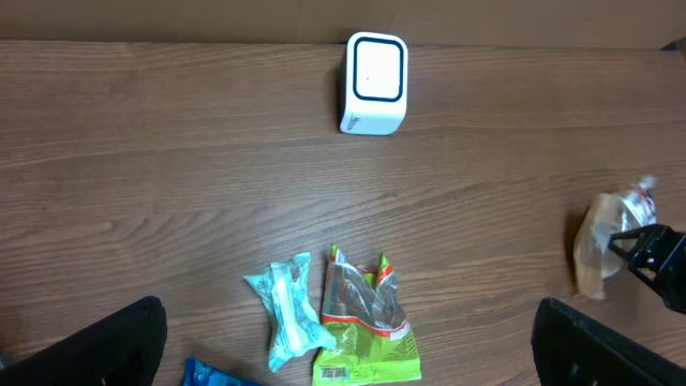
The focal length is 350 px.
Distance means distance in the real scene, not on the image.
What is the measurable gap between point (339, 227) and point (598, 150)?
0.53 m

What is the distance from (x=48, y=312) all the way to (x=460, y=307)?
1.680 feet

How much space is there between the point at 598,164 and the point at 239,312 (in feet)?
2.20

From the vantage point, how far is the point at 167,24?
0.48m

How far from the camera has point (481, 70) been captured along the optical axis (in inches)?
24.93

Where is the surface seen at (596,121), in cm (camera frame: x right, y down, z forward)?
(48.9, -14.0, 67.0)

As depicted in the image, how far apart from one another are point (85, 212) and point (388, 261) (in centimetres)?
39.2

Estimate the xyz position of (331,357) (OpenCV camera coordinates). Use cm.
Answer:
(-1.6, 20.0, 42.3)

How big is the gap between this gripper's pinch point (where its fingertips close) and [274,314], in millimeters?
338

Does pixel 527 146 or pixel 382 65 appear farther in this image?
pixel 527 146

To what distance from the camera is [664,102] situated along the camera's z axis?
2.407ft

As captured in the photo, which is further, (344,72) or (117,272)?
(344,72)

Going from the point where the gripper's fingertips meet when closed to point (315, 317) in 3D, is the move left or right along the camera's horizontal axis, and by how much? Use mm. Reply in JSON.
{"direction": "left", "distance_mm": 35}

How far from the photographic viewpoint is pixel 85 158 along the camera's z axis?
43.6 cm

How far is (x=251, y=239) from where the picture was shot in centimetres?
45.8

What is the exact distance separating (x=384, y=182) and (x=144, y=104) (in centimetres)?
35.4

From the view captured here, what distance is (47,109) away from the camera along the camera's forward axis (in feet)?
1.45

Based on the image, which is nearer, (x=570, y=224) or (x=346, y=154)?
(x=346, y=154)

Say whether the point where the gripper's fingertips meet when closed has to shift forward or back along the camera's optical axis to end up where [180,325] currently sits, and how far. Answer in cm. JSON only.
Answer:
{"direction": "forward", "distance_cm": 31.6}

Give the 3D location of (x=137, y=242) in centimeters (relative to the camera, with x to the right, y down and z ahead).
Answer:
(-25.4, 6.0, 42.5)

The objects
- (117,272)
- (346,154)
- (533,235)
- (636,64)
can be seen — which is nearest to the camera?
(117,272)

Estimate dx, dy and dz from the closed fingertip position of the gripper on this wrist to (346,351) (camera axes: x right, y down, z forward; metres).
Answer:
(0.003, 0.160, 0.331)

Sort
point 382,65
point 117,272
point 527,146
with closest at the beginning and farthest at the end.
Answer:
point 117,272
point 382,65
point 527,146

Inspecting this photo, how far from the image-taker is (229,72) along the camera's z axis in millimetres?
515

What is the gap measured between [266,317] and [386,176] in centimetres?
26.1

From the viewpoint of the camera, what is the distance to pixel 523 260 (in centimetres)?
54.7

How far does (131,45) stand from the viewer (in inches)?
19.29
